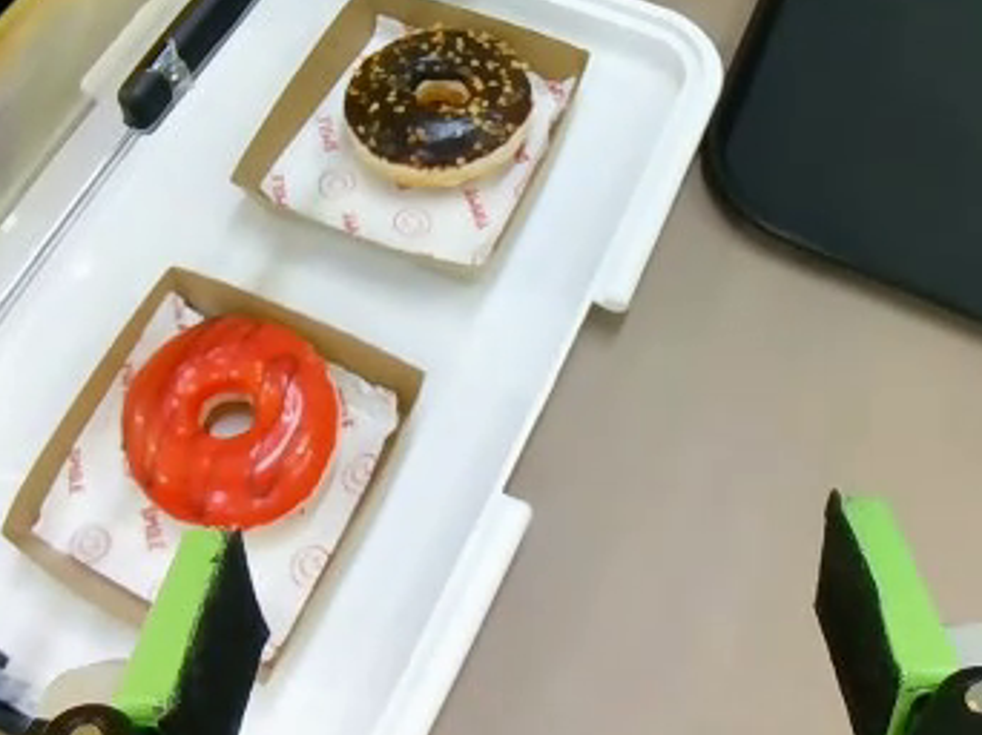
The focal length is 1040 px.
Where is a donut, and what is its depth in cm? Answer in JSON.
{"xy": [248, 480], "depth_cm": 39.8}
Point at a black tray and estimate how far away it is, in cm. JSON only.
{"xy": [937, 116], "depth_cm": 53.7}
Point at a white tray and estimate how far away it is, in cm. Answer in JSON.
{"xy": [337, 719], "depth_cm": 37.6}
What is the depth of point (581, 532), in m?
0.422
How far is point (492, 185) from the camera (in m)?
0.505
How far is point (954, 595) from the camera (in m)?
0.398
